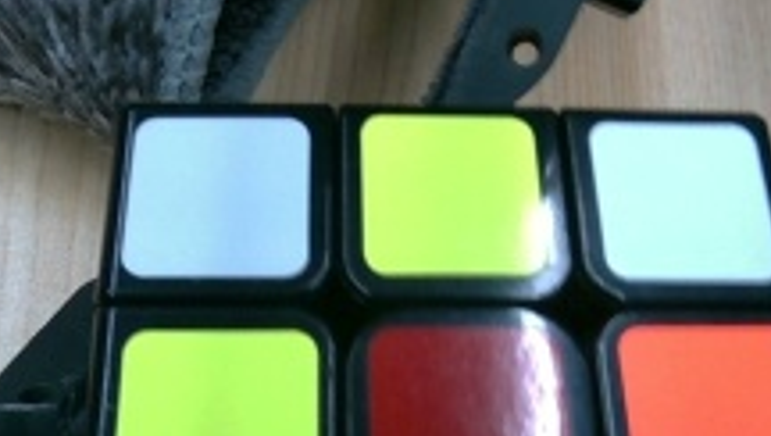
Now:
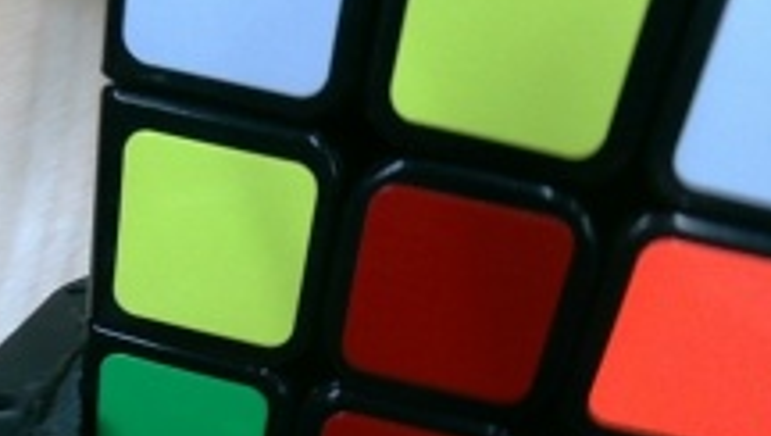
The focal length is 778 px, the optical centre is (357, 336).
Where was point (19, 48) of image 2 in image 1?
out of view
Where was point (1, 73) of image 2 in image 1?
out of view
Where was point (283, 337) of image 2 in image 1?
moved
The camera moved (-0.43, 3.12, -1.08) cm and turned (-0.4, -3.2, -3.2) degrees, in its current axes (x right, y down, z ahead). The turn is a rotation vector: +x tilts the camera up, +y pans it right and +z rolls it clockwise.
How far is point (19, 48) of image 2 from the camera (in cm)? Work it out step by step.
Match in image 1: out of view, so can't triangulate
Estimated depth ≈ 13.8 cm
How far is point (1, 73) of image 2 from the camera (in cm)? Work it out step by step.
Match in image 1: out of view, so can't triangulate
Estimated depth ≈ 13.7 cm
